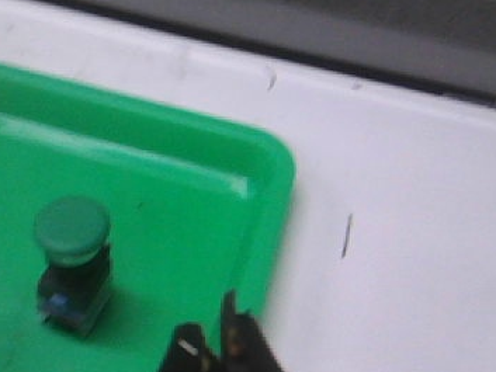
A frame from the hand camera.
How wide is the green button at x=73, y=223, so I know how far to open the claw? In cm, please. about 3.6 centimeters
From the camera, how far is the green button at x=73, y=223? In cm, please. about 34.1 centimeters
